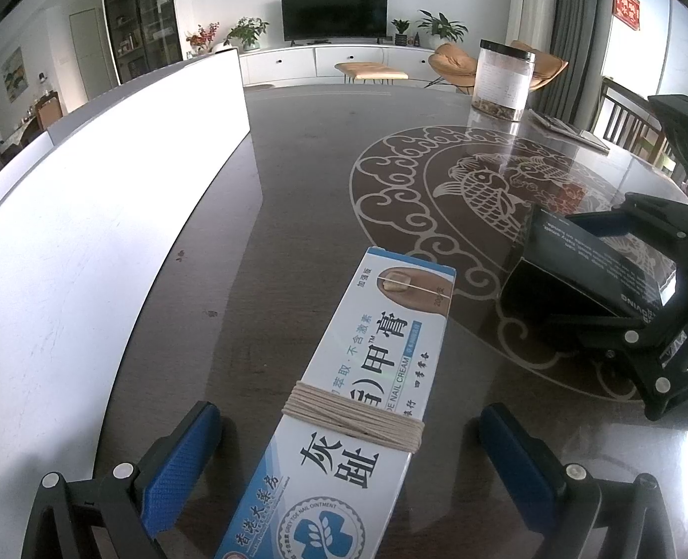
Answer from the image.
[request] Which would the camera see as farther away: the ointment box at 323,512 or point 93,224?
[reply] My answer is point 93,224.
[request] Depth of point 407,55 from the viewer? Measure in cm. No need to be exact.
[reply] Maybe 212 centimeters.
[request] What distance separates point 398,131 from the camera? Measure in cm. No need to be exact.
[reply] Depth: 29 centimeters.
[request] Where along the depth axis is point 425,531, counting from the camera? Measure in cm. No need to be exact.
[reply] It's about 8 centimeters away.
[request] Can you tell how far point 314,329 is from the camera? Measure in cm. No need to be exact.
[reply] Depth: 14 centimeters.
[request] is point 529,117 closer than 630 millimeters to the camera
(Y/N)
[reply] Y
